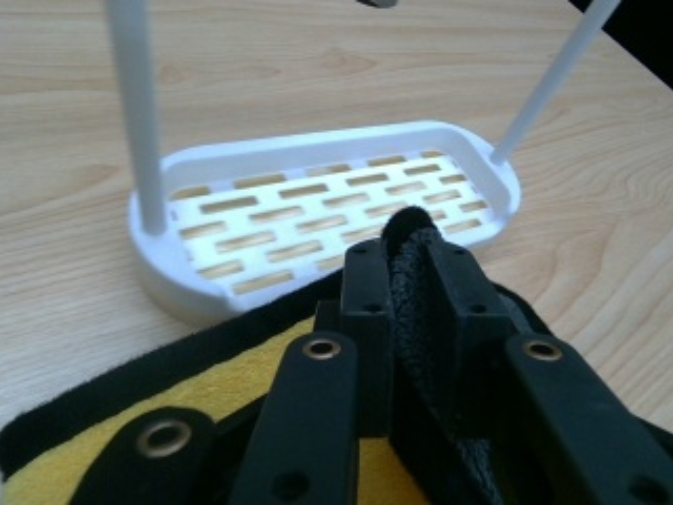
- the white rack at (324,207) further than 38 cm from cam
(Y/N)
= N
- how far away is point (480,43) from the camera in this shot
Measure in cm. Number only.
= 34.4
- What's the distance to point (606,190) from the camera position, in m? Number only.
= 0.272
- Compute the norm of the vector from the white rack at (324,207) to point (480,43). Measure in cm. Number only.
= 23.9
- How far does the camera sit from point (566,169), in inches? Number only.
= 10.8
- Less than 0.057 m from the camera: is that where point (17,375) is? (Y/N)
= N
